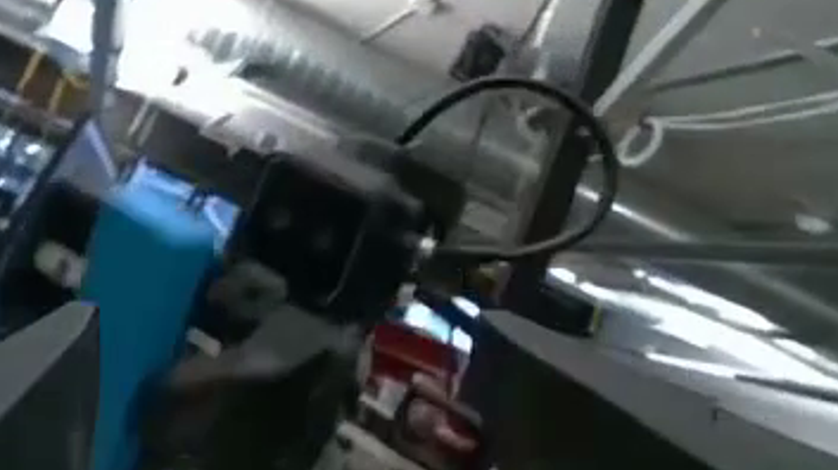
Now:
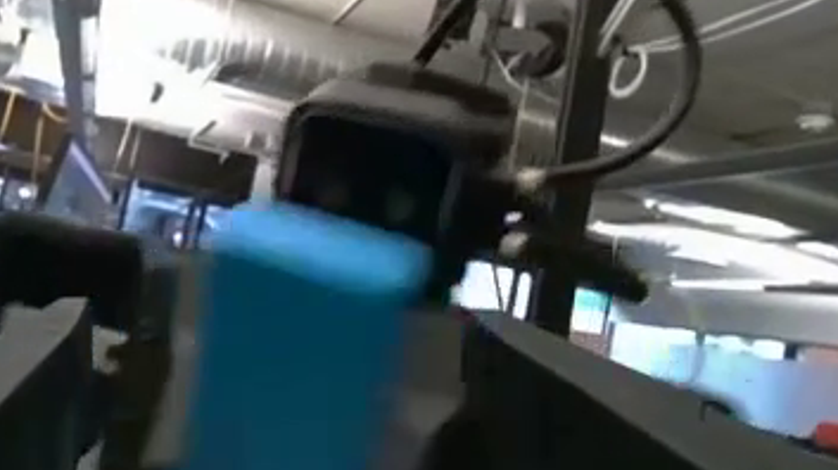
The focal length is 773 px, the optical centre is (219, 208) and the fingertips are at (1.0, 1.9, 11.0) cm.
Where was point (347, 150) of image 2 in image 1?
[296, 193]
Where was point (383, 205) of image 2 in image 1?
[311, 235]
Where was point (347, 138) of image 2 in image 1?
[299, 185]
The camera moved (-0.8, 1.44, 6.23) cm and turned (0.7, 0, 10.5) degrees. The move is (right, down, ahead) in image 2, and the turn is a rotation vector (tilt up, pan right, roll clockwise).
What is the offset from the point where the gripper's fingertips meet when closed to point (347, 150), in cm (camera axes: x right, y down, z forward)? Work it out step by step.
Match in image 1: (296, 193)
Lens distortion: small
With the camera's turn undone = (296, 193) rotated by (-0.7, 0, -10.5) degrees = (293, 189)
Parallax in x = 293 - 347 = -54 px
Pixels from centre = 293 - 219 = 74 px
Depth = (focal length * move right - pixels from centre * move ahead) / parallax = (773 * (-0.8) - 74 * 6.23) / (-54) = (-618.4 - 461.02) / (-54) = -1079.42 / (-54) = 20.0 cm
Right of the camera = (x - centre x) * depth / focal length = (347 - 219) * 20.0 / 773 = 3.3 cm
Down from the camera = (y - centre y) * depth / focal length = (150 - 208) * 20.0 / 773 = -1.5 cm
From the fingertips = (right, down, depth) - fingertips = (3.3, -1.5, 20.0) - (1.0, 1.9, 11.0) = (2.3, -3.4, 9.0) cm
If I closed now, would that point be between the fingertips? no
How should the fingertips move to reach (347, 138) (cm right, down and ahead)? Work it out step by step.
Match in image 1: (299, 185)
Lens distortion: small
With the camera's turn undone = (299, 185) rotated by (-0.7, 0, -10.5) degrees = (294, 180)
Parallax in x = 294 - 347 = -53 px
Pixels from centre = 294 - 219 = 75 px
Depth = (focal length * move right - pixels from centre * move ahead) / parallax = (773 * (-0.8) - 75 * 6.23) / (-53) = (-618.4 - 467.25) / (-53) = -1085.65 / (-53) = 20.5 cm
Right of the camera = (x - centre x) * depth / focal length = (347 - 219) * 20.5 / 773 = 3.4 cm
Down from the camera = (y - centre y) * depth / focal length = (138 - 208) * 20.5 / 773 = -1.9 cm
From the fingertips = (right, down, depth) - fingertips = (3.4, -1.9, 20.5) - (1.0, 1.9, 11.0) = (2.4, -3.8, 9.5) cm
If I closed now, would that point be between the fingertips? no
